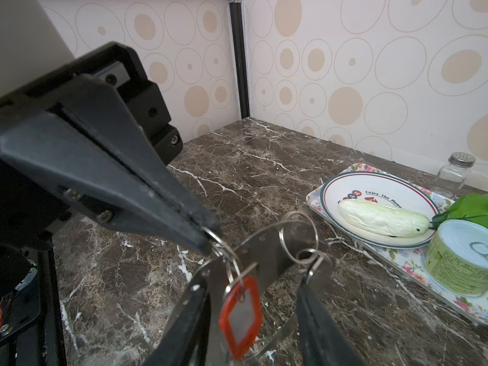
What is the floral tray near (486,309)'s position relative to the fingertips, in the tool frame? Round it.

Right 30 cm; down 16 cm; forward 10 cm.

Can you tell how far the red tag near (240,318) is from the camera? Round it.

Roughly 9 cm.

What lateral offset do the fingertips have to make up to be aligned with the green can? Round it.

Right 27 cm.

